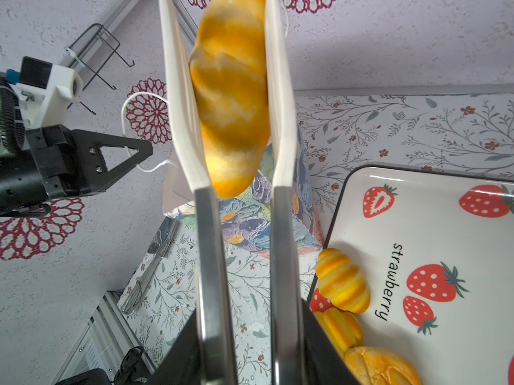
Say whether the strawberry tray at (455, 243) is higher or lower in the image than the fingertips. higher
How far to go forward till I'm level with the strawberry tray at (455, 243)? 0.176 m
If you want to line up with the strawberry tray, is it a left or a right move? right
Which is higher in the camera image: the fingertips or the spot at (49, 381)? the fingertips
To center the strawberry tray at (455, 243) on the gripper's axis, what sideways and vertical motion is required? right: 0.293 m, down: 0.119 m
